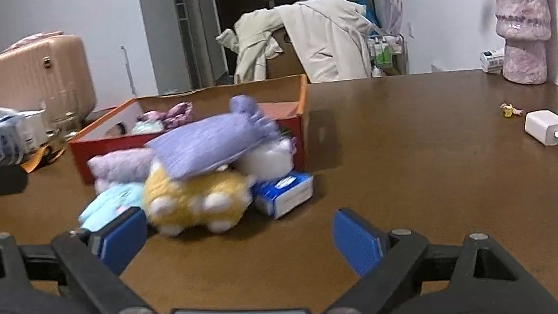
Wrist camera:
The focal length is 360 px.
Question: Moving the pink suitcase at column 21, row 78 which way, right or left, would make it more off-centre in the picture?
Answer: left

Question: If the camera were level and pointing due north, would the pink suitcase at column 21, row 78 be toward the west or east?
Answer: west

